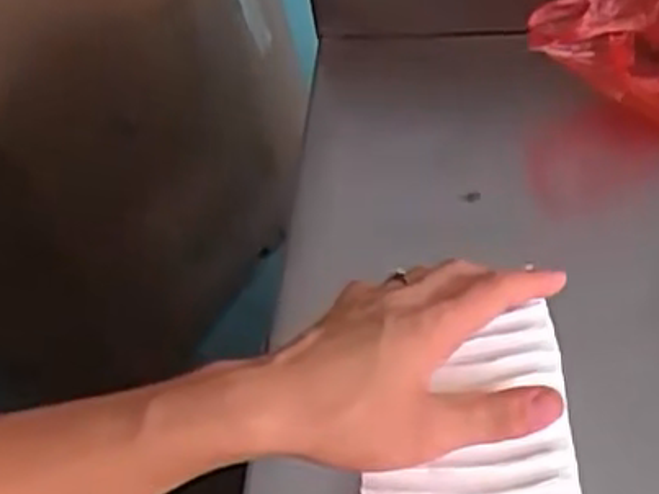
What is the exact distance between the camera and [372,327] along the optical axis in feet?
1.53

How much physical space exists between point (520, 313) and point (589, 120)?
0.983ft

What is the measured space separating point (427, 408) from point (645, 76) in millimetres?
373

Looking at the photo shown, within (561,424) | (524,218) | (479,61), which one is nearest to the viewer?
(561,424)

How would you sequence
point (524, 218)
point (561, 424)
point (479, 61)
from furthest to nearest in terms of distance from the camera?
point (479, 61), point (524, 218), point (561, 424)

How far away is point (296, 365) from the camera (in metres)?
0.45

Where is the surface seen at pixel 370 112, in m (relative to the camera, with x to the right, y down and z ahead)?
(0.035, -0.111, 0.831)

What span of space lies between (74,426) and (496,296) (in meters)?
0.19

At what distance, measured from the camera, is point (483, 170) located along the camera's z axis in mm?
815

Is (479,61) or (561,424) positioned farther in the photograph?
(479,61)

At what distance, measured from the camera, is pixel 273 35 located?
1558 millimetres

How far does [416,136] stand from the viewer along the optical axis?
82.4 centimetres

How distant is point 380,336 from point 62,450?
13.2 cm

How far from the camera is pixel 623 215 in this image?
0.75 metres

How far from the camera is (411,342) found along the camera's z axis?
0.46 metres

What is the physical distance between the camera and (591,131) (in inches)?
29.66

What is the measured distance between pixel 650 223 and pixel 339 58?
0.29 meters

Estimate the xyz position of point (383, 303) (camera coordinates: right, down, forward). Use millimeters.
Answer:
(27, 26, 485)

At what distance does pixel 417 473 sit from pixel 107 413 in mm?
132

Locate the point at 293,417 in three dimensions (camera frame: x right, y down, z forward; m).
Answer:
(-0.012, 0.070, 0.438)

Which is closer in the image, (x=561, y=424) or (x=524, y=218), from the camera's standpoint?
(x=561, y=424)

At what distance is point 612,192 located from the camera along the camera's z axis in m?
0.76
